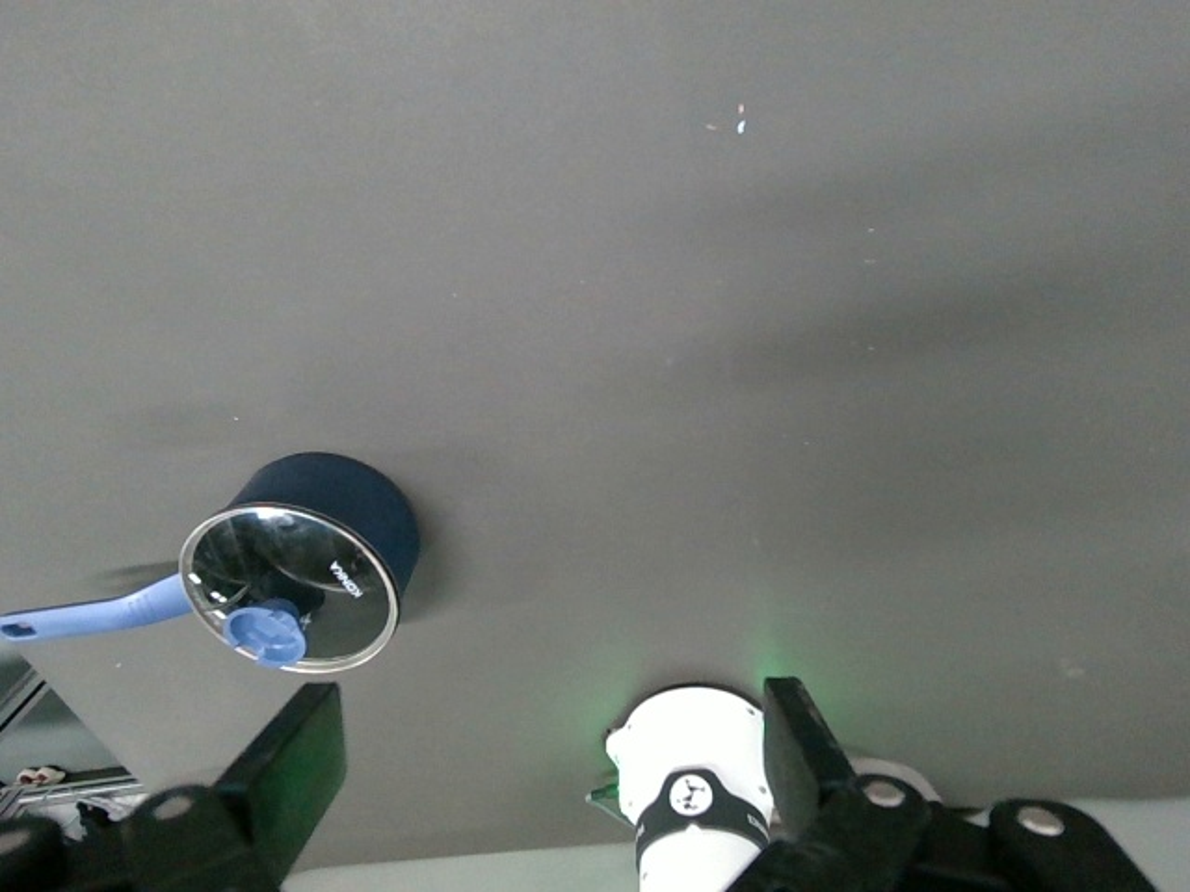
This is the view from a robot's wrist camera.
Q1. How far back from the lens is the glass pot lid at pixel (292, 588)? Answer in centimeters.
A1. Roughly 57.1 centimetres

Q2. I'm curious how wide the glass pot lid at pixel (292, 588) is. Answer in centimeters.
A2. Roughly 17.2 centimetres

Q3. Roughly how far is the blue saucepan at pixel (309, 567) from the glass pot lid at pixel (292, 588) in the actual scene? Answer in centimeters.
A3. Roughly 2.7 centimetres

